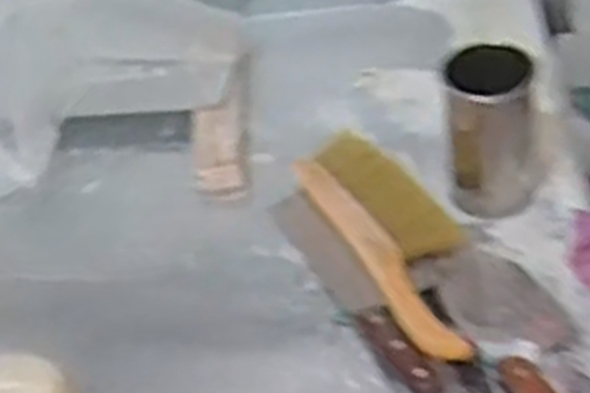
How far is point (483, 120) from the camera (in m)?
1.071
